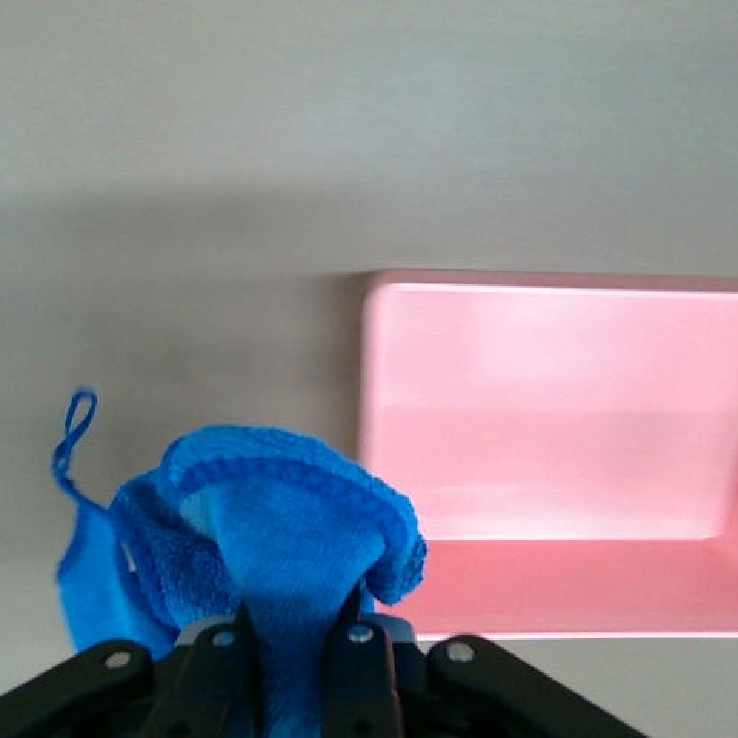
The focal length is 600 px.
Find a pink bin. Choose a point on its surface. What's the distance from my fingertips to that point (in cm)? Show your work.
Where the fingertips would meet: at (306, 588), depth ≈ 16.4 cm
Pink bin: at (606, 445), depth ≈ 46.3 cm
Ahead = object depth − fingertip depth = 46.3 − 16.4 = 29.9 cm
Right of the fingertips ≈ 21.5 cm
Down from the fingertips ≈ -0.2 cm
Distance = √(ahead² + right² + down²) = √(29.9² + 21.5² + (-0.2)²) = 36.8 cm
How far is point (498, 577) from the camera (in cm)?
45.8
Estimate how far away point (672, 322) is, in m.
0.43
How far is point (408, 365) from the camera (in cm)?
43.3
